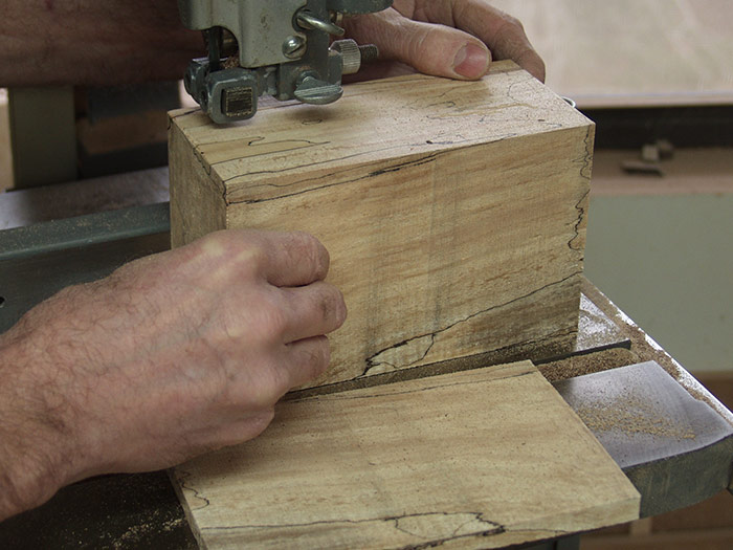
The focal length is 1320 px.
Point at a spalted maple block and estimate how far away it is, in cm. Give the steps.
Position in the image: (411, 210)
Edge pixels: (172, 156), (583, 247)
Span in pixels = sqrt((583 - 172)**2 + (247 - 156)**2) = 421 px
True span ~ 19.5 cm
Depth = focal length * true span / span in pixels = 1320 * 19.5 / 421 = 61.1 cm
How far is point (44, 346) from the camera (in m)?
0.53
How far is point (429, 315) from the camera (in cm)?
62.6
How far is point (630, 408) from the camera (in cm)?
61.0
